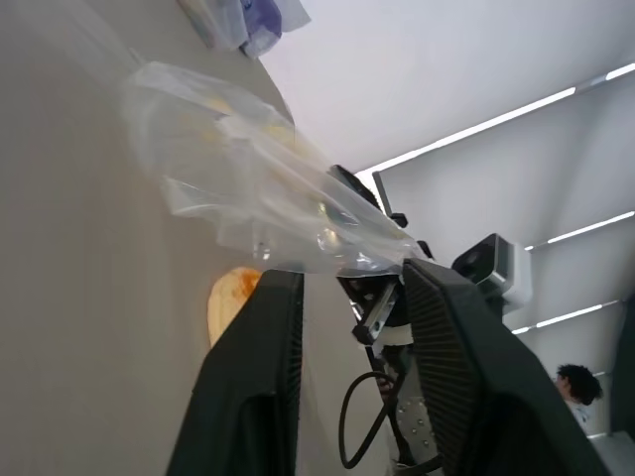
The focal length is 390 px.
sensor-to-surface at (453, 295) distance	7.8 cm
estimated 3D distance, the surface at (130, 56) to the surface at (65, 455)	25.3 cm
how much farther the surface at (506, 266) is than the surface at (65, 455)	9.4 cm
the surface at (187, 351) range from camera	21.9 cm
closest between the surface at (130, 56) and the surface at (438, 440)	the surface at (438, 440)
